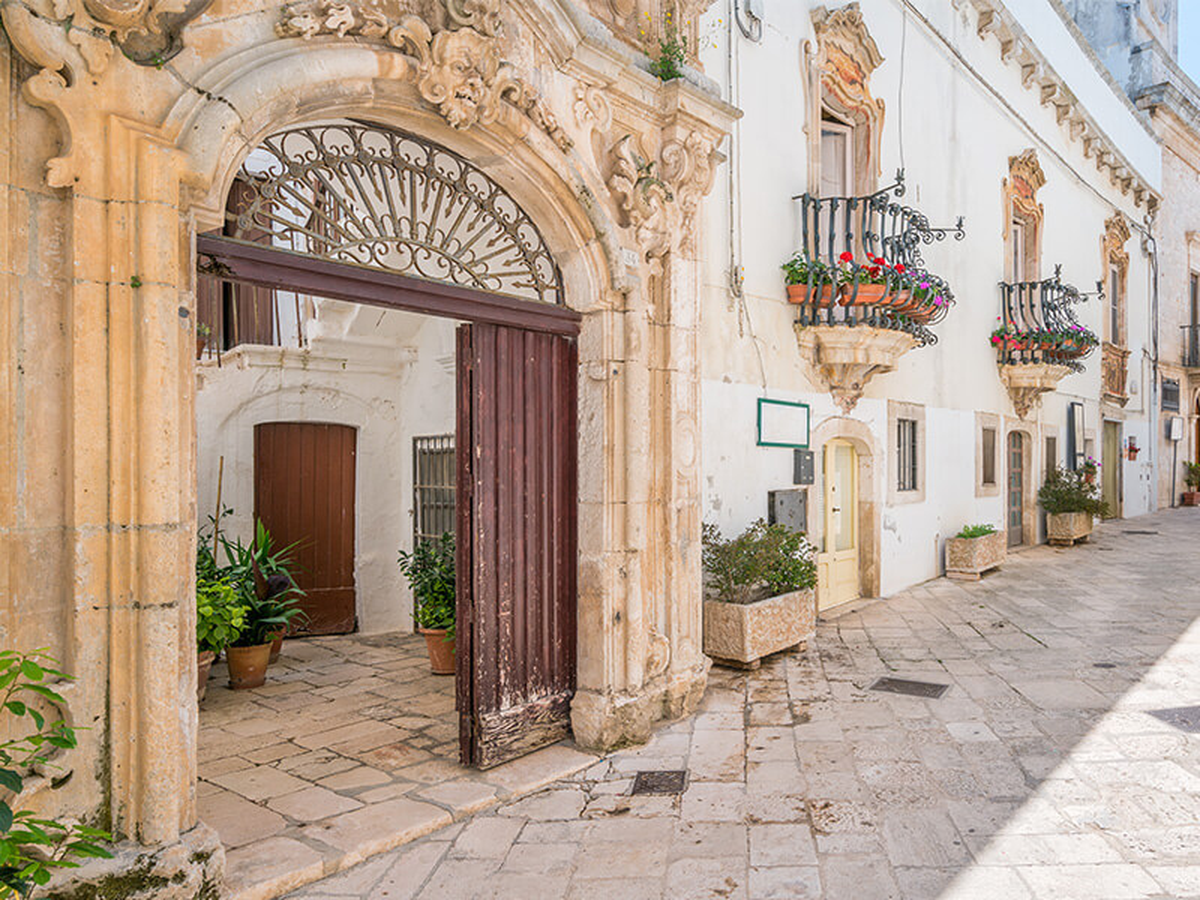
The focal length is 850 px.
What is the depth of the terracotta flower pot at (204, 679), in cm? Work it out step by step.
Endpoints: (211, 651), (198, 701)
True size: about 33.1 cm
Apparent size = sqrt((211 - 198)^2 + (701 - 651)^2) = 52 px
Depth = focal length * true size / apparent size = 850 * 33.1 / 52 = 541.1 cm
